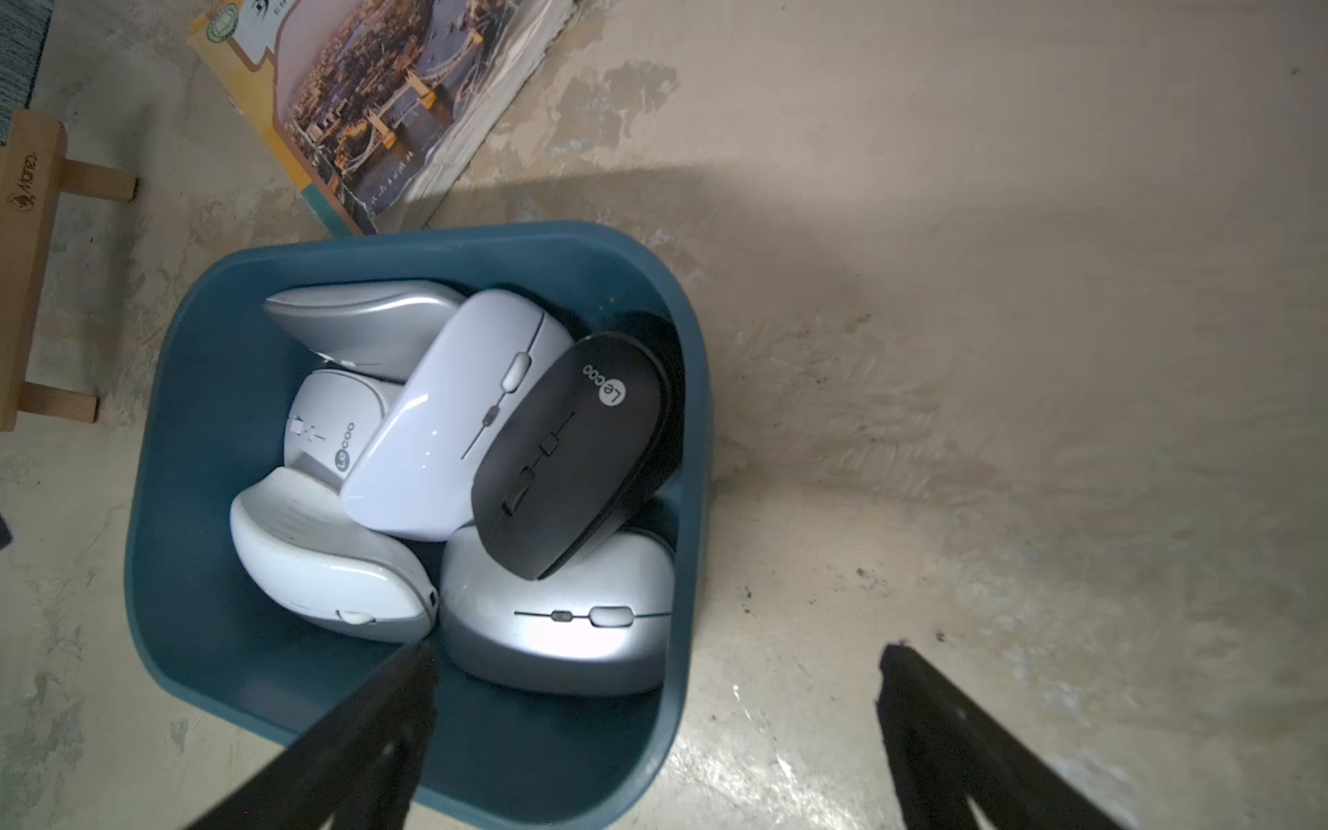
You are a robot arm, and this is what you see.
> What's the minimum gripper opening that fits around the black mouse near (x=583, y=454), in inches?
~2.3 inches
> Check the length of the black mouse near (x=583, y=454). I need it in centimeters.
~9.3 centimeters
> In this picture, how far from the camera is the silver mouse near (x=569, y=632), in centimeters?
~17.0 centimeters
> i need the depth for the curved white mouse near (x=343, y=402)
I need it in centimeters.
~21.5 centimeters
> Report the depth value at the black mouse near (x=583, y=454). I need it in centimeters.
~16.0 centimeters
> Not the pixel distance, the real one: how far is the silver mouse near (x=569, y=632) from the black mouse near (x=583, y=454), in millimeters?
~62 millimeters
